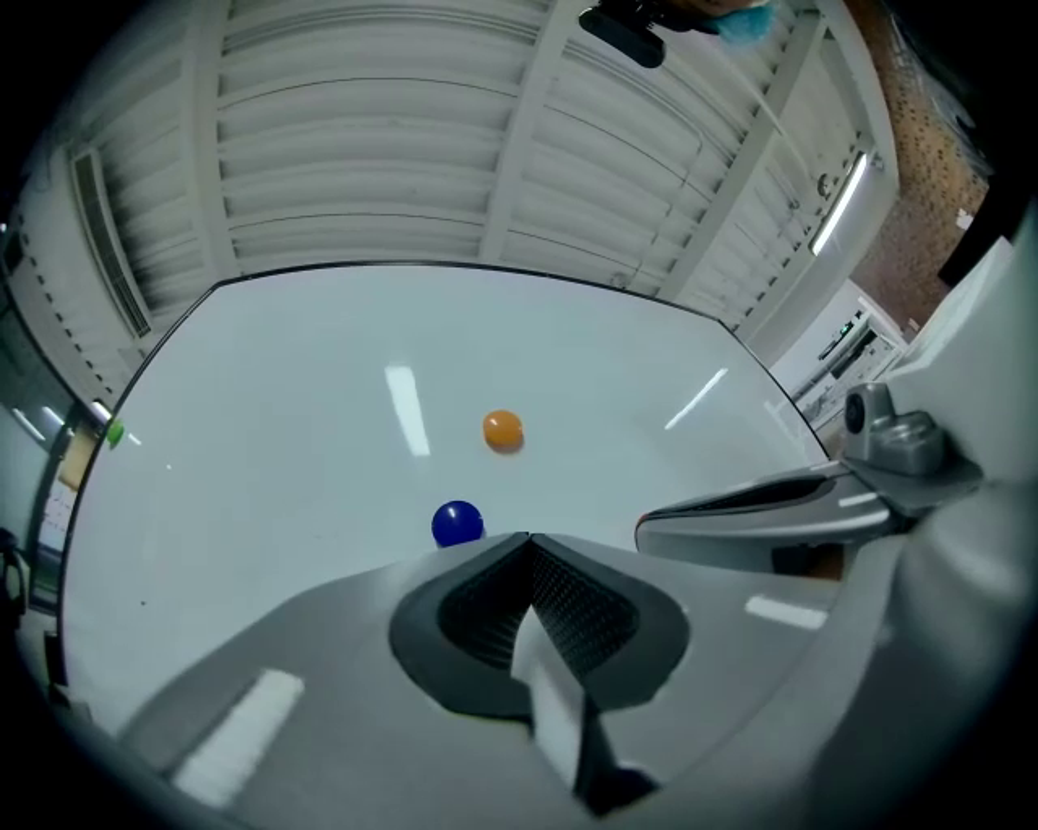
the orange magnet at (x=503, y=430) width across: 3cm
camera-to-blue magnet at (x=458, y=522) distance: 12cm
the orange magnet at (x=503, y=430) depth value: 17cm
